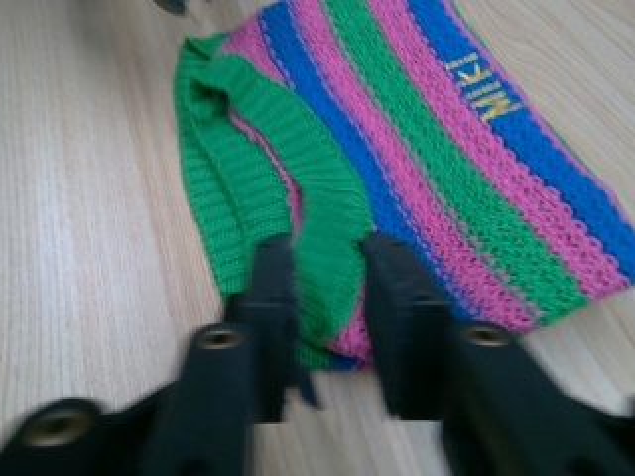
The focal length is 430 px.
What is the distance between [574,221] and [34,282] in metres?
0.175

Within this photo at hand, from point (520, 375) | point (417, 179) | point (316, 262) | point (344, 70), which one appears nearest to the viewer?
point (520, 375)

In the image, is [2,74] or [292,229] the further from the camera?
[2,74]

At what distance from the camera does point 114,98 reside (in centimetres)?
17.8

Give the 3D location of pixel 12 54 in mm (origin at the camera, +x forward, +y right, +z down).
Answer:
(186, -138, -83)

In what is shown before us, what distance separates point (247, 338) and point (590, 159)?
187 mm

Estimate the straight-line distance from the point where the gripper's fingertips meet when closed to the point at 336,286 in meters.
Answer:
0.008

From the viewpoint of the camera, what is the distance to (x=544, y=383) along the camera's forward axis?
0.060 meters

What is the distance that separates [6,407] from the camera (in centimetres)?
11.9

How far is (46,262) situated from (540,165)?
0.170 m

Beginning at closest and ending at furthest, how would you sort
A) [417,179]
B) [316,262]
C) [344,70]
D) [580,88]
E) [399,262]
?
[399,262] < [316,262] < [417,179] < [344,70] < [580,88]

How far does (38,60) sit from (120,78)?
0.040 m

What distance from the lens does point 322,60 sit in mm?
177

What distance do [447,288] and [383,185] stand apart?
49mm

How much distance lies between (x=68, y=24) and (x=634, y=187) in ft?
0.867

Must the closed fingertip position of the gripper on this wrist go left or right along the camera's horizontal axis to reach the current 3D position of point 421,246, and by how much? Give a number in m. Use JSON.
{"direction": "right", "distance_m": 0.028}

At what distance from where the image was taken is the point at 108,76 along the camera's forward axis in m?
0.184

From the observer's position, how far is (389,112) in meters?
0.166

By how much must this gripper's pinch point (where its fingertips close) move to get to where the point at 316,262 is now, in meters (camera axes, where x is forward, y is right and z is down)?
(0.012, -0.003, -0.001)

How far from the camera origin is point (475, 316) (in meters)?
0.110

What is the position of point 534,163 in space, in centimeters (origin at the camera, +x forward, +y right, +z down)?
(14.7, 7.2, -2.5)

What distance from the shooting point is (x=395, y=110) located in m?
0.166

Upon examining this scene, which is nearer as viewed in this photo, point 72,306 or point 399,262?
point 399,262

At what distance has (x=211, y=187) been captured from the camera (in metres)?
0.159

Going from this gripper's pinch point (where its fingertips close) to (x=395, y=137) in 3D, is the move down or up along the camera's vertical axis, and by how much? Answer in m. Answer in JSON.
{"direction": "up", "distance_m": 0.045}

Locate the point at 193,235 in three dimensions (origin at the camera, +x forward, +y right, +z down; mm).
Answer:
(151, -44, -1)

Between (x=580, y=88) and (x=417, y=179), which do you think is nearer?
(x=417, y=179)
